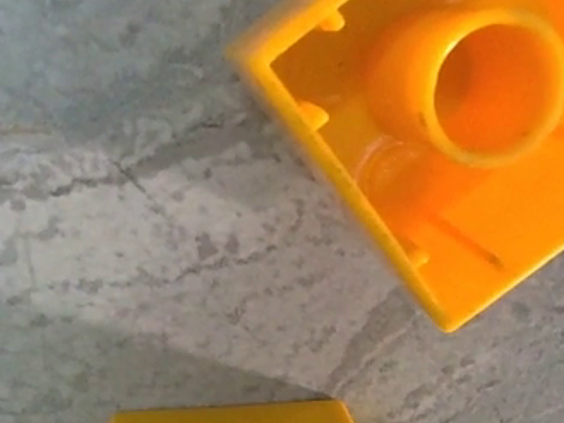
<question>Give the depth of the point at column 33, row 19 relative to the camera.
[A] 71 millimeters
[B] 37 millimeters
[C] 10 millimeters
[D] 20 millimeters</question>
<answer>[A]</answer>
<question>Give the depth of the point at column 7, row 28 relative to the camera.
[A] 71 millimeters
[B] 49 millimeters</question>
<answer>[A]</answer>
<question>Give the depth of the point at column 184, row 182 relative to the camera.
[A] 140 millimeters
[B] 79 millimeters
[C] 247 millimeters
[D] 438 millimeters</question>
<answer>[B]</answer>
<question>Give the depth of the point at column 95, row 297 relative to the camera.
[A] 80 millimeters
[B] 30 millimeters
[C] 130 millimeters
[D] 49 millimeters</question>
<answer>[A]</answer>
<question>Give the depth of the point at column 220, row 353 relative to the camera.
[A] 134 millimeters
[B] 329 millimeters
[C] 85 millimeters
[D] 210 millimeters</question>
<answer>[C]</answer>
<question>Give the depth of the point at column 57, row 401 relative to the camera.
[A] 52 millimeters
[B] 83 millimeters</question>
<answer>[B]</answer>
